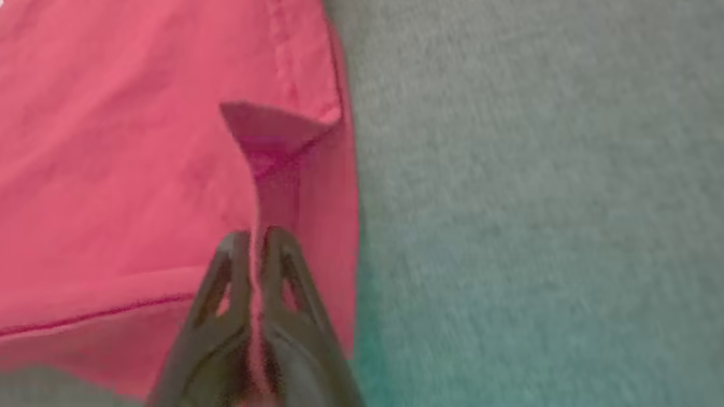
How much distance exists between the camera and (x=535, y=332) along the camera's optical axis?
0.13 meters

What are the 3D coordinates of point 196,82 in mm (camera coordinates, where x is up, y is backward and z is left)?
(39, -163, 52)

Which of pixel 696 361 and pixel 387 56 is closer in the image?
pixel 696 361

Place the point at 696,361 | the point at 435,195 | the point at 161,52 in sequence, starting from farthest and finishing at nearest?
the point at 161,52 > the point at 435,195 > the point at 696,361

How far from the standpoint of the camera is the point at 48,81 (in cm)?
17.5

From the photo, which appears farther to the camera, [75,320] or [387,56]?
[387,56]

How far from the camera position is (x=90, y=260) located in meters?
0.14

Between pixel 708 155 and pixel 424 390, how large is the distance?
0.282 ft

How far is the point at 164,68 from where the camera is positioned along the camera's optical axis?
16.6cm

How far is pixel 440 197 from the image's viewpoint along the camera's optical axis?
146 mm

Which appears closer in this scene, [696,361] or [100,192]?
[696,361]

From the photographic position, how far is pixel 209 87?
161 millimetres

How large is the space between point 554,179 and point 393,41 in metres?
0.06

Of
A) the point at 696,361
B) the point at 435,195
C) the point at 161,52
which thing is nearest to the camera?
the point at 696,361

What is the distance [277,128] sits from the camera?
0.14 metres

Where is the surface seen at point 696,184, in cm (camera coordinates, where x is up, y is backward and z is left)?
(0.4, -13.8, -7.6)

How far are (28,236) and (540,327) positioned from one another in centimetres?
14.8

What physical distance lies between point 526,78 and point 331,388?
4.46 inches

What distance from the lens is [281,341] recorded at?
3.02 inches

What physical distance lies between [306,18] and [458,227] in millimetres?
77

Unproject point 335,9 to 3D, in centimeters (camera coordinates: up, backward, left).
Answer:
(6.3, -17.4, 0.9)

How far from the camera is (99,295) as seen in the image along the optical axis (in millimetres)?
133

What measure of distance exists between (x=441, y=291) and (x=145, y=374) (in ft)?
0.26
